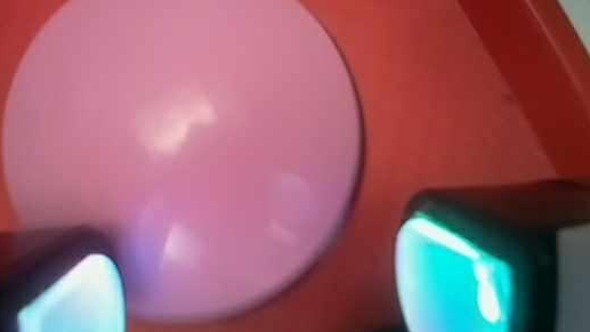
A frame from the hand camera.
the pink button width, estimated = 7.1 centimetres
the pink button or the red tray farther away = the red tray
